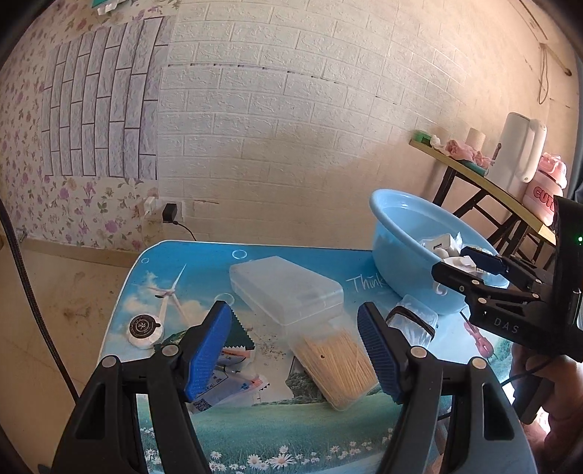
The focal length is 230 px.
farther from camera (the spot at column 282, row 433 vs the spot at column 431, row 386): the spot at column 282, row 433
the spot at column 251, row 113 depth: 62.1 cm
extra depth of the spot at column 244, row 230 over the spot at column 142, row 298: 66.0 cm
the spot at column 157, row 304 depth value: 19.8 cm
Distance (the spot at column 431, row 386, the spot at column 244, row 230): 84.2 cm
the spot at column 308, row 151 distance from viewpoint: 71.7 cm
